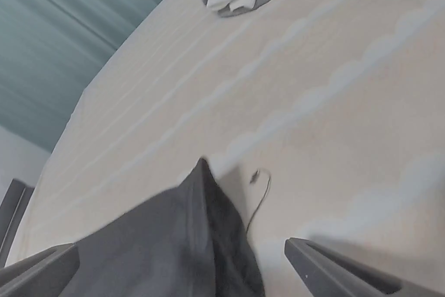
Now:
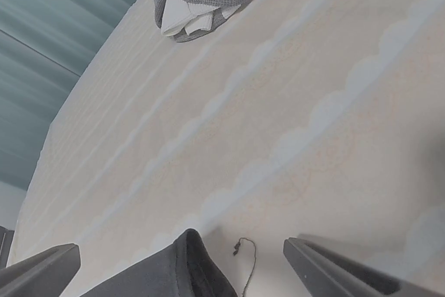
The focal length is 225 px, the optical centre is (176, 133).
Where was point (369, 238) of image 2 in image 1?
[368, 172]
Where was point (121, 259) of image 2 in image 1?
[144, 196]
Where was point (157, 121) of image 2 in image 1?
[194, 82]
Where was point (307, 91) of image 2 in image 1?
[330, 59]
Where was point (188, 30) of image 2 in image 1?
[232, 6]
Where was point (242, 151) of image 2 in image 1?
[268, 103]
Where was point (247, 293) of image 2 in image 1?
[258, 216]
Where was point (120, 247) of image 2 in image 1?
[145, 186]
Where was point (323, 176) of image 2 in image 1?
[334, 122]
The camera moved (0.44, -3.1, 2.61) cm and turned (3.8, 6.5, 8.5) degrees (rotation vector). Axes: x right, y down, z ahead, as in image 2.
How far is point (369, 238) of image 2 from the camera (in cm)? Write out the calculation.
In image 1: (368, 172)
Lens distortion: too large to triangulate
Depth by eye ≈ 6.9 cm
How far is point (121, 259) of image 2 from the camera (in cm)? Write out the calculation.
In image 1: (144, 196)
Lens distortion: too large to triangulate
Depth by eye ≈ 18.6 cm
